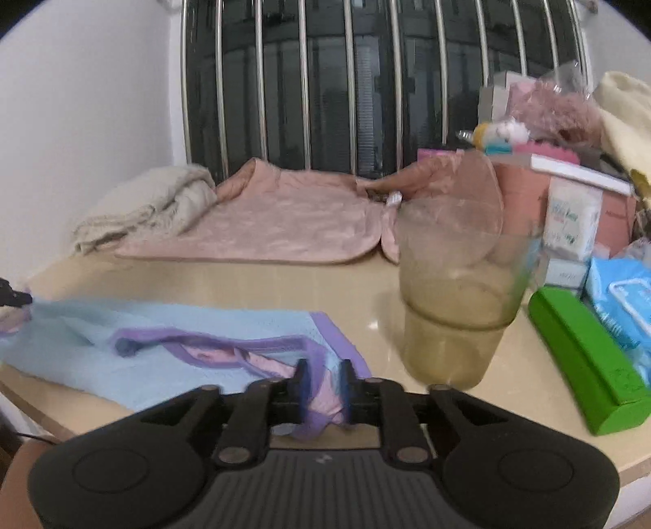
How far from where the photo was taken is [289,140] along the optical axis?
0.821 metres

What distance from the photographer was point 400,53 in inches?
24.43

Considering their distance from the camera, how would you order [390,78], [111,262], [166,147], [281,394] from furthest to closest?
[166,147] → [390,78] → [111,262] → [281,394]

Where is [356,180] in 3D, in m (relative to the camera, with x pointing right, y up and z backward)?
(0.084, 0.309, -0.767)

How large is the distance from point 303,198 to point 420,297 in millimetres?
603

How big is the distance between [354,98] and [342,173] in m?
0.230

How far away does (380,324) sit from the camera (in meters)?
0.250

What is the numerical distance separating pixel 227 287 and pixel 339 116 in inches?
27.54

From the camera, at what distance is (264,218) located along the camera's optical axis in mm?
562

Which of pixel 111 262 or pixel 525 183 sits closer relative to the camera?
pixel 525 183

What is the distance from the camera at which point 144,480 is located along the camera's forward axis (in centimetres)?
4.2

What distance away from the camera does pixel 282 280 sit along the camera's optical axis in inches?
13.11

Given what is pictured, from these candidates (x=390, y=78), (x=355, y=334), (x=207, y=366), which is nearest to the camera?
(x=207, y=366)

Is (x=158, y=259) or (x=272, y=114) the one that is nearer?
(x=158, y=259)

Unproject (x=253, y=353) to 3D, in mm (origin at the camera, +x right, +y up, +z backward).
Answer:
(-42, -34, -173)

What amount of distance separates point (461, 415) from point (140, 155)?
1.039m

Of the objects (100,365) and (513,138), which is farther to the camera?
(513,138)

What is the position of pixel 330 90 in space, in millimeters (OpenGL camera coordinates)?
(18, 602, -740)

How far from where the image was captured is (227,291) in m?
0.316

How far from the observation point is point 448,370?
169mm

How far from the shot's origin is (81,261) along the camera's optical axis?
46.5 centimetres

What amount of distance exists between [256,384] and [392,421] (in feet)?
0.147

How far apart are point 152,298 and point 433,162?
51.1cm
